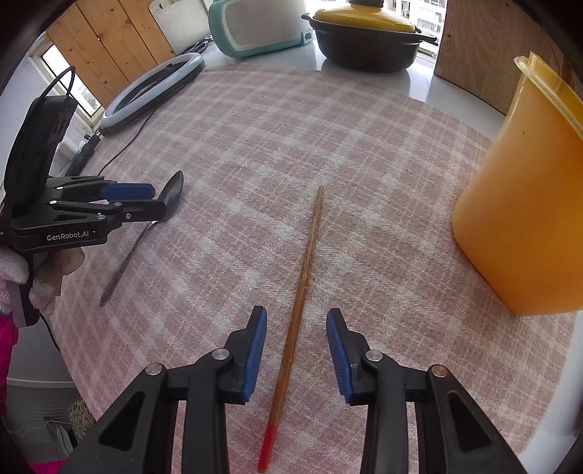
Say the depth of point column 162, row 257.
A) 6.8 inches
B) 4.0 inches
C) 19.3 inches
D) 11.5 inches
Answer: A
Pick the farther one: point column 159, row 244 or point column 441, row 271.
A) point column 159, row 244
B) point column 441, row 271
Answer: A
depth from camera for point column 373, row 182
A) 6.4 inches
B) 15.3 inches
C) 23.6 inches
D) 9.9 inches
Answer: A
Tell me how far into the scene point column 475, row 289 sits, measured from the camera.
A) 10.0 inches
B) 4.9 inches
Answer: B
Judging from the image, how far is point column 164, row 120 from point column 475, row 289?
A) 9.0 inches
B) 16.5 inches
Answer: B
